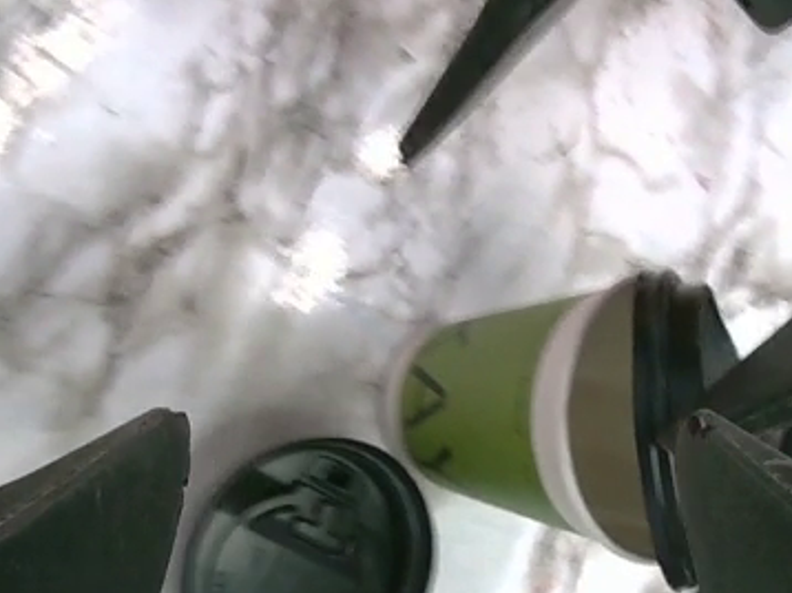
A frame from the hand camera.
How far must I translate sideways so my jaws align with the black plastic lid near (x=310, y=547)?
left by 4.8 cm
How far is the black plastic lid near (x=310, y=547) from where the picture was taken?
30.4 cm
